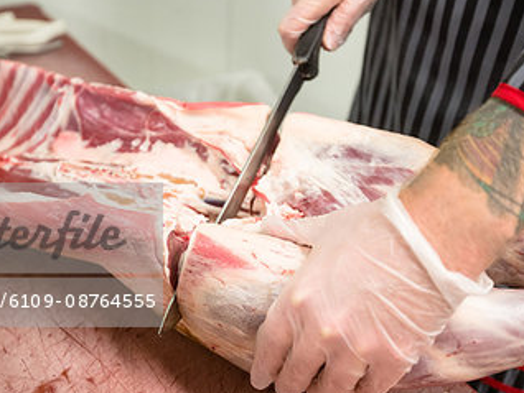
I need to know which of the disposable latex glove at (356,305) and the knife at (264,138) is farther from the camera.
the knife
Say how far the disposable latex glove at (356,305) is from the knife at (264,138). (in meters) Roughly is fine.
0.22 m
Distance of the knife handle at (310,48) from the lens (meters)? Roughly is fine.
0.80 m
